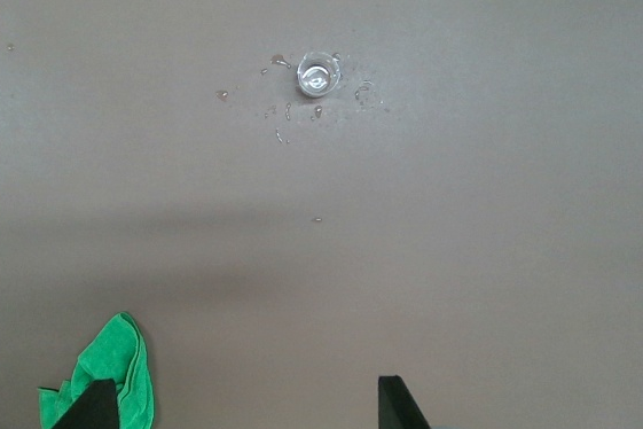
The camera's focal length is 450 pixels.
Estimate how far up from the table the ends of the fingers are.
46.2 cm
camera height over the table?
61.3 cm
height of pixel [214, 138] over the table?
0.0 cm
